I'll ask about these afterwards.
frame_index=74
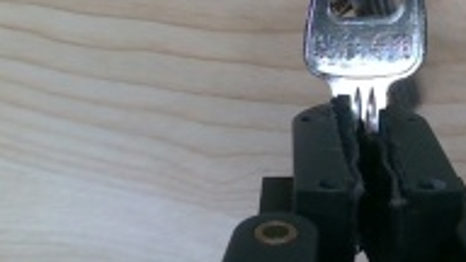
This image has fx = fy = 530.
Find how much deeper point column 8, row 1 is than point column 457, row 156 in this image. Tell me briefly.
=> Approximately 2.2 cm.
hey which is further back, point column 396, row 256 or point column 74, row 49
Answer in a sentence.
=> Point column 74, row 49 is the farther one.
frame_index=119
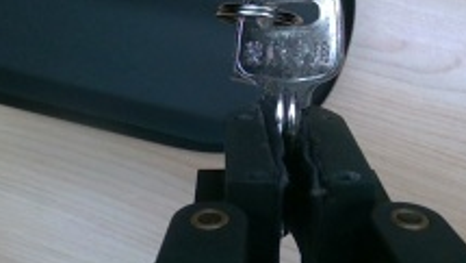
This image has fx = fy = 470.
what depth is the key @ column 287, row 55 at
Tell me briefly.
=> Close to 10.1 cm.
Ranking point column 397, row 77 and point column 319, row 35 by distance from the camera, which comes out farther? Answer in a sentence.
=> The farther one is point column 397, row 77.
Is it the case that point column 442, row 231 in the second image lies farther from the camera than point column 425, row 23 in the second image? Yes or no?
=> no
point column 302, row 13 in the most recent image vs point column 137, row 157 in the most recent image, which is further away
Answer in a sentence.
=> Point column 137, row 157 in the most recent image is deeper.
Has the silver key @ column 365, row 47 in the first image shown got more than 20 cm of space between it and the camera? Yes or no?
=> no
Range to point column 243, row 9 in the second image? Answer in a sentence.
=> The depth is 10.1 cm.
